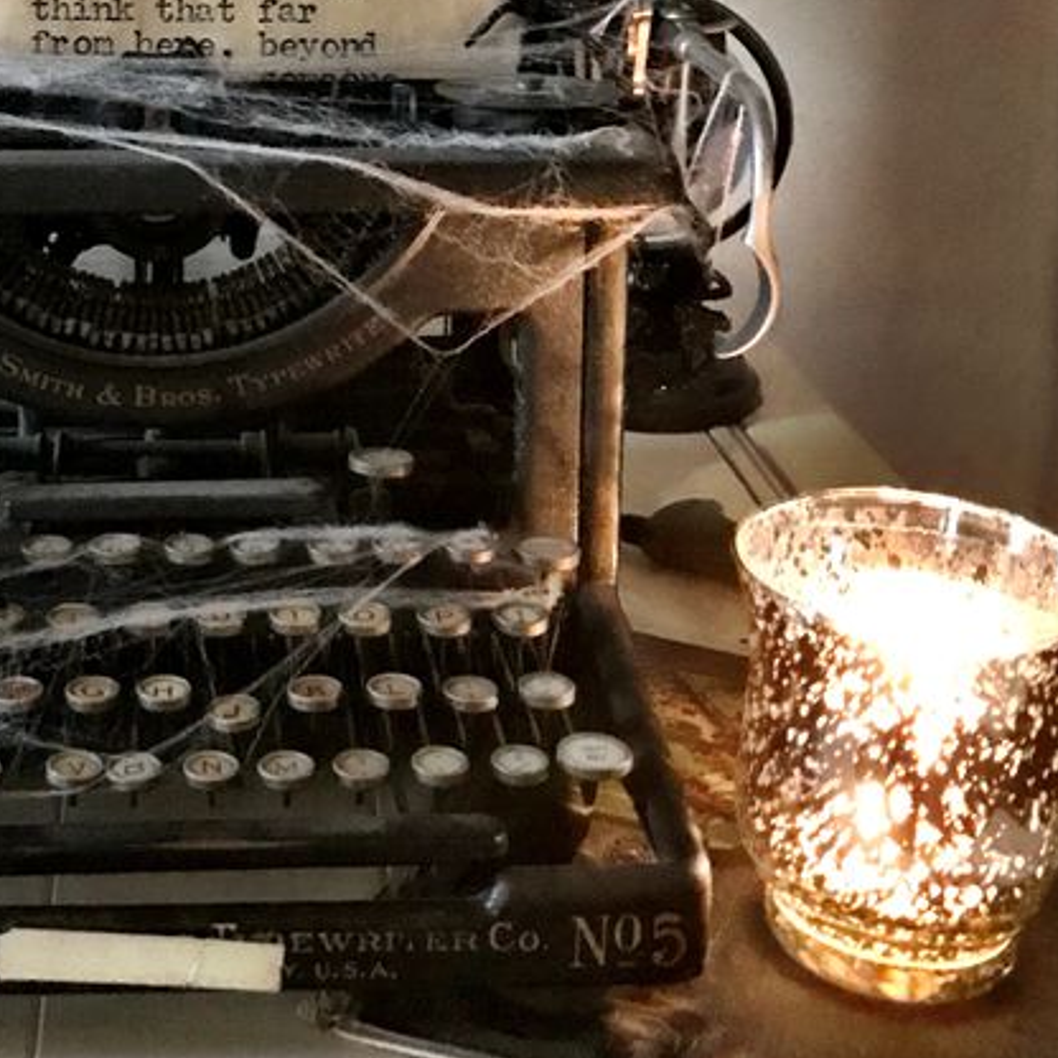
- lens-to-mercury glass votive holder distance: 0.621 meters.
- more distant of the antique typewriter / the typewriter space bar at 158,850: The antique typewriter.
